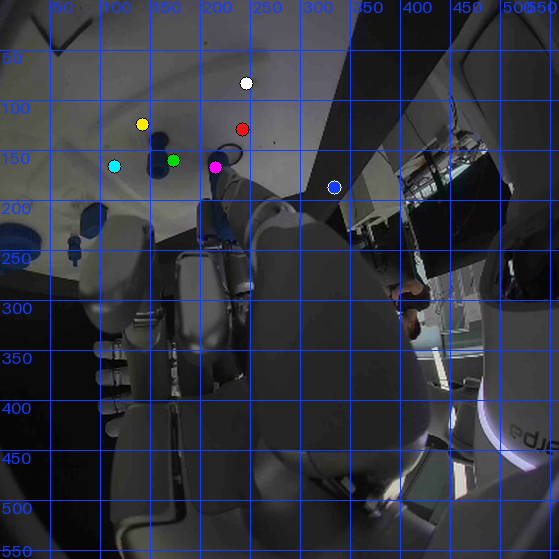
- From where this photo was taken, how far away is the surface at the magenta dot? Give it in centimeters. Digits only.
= 11.3
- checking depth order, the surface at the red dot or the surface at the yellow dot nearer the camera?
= surface at the yellow dot
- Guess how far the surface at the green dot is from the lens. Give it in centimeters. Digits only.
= 10.8
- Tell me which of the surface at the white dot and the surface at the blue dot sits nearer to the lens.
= surface at the white dot
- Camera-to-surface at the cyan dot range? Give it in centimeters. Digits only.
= 8.6
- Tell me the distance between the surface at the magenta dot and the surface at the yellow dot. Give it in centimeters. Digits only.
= 5.3
